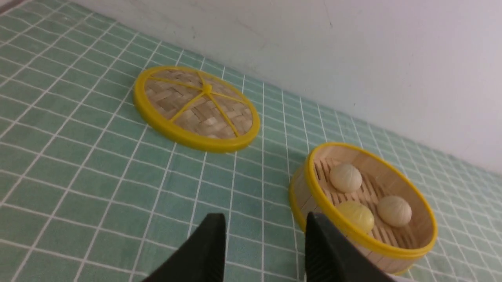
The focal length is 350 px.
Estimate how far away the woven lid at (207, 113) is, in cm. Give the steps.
Physical span ≈ 21.8 cm
Edges: (135, 87), (258, 131)
Span in pixels = √((258 − 135)² + (131 − 87)²) = 131 px
Depth = focal length × physical span / span in pixels = 350 × 21.8 / 131 = 58.2 cm
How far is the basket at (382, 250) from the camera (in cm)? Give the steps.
Physical span ≈ 22.3 cm
Edges: (296, 171), (435, 241)
Span in pixels = √((435 − 296)² + (241 − 171)²) = 156 px
Depth = focal length × physical span / span in pixels = 350 × 22.3 / 156 = 50.0 cm
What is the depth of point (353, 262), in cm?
8.5
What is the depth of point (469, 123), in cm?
89.9
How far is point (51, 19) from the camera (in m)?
0.659
